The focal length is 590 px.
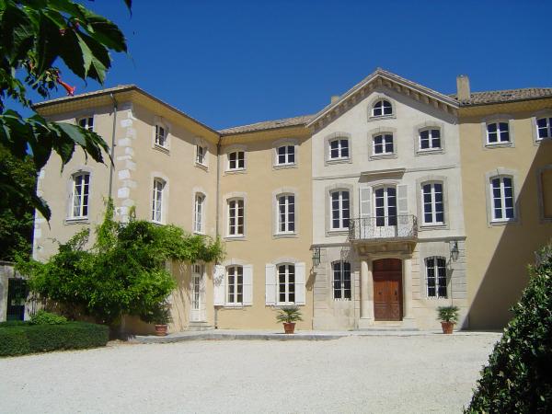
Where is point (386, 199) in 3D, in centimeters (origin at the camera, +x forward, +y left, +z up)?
(2261, -425, 30)

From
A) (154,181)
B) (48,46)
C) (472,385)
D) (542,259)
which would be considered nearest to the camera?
(48,46)

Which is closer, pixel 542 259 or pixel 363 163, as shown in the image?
pixel 542 259

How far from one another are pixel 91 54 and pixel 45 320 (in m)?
16.5

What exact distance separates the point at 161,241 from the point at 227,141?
7209mm

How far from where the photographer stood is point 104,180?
19.8 metres

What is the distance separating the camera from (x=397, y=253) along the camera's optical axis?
2188 centimetres

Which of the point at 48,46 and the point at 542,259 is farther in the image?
the point at 542,259

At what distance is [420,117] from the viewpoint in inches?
889

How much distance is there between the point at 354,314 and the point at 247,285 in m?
4.50

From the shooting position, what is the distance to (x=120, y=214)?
1948cm

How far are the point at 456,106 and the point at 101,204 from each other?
13.2m

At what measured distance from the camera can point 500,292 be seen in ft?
67.2

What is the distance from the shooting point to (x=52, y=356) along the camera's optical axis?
14.6 metres

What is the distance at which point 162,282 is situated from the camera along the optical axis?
730 inches

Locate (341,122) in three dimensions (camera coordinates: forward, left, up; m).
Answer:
(23.75, -2.65, 3.39)

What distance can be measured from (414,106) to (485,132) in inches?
112

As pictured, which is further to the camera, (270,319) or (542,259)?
(270,319)

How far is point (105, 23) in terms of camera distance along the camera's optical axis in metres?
1.61

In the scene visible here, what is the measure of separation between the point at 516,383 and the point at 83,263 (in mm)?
17182

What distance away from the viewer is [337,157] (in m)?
23.6

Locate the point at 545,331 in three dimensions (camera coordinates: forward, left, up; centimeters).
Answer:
(296, -135, -63)

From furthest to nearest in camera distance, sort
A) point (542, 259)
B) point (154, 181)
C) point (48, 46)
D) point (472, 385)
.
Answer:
point (154, 181) > point (472, 385) > point (542, 259) > point (48, 46)
